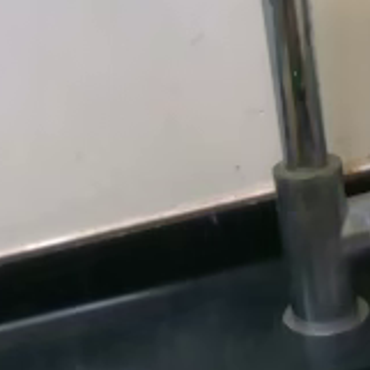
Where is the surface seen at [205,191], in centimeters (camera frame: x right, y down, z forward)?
(1.2, 0.5, 47.7)

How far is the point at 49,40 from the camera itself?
1.453 ft

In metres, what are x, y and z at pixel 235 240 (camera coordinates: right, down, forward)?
(0.031, 0.035, 0.466)

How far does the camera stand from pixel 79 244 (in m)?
0.46

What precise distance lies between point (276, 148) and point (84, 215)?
127 mm

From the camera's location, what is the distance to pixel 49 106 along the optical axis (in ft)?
1.49

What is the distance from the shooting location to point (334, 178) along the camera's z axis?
37.5cm

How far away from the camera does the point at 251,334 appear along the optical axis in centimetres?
40.0

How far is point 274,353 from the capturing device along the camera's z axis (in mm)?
380

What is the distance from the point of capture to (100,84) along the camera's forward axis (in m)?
0.45

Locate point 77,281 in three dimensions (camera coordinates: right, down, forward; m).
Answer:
(-0.067, 0.060, 0.463)

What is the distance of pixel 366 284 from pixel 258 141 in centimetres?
11.0

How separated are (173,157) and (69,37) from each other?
0.308 feet

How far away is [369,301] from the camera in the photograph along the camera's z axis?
16.13 inches

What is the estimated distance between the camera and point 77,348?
42.2cm
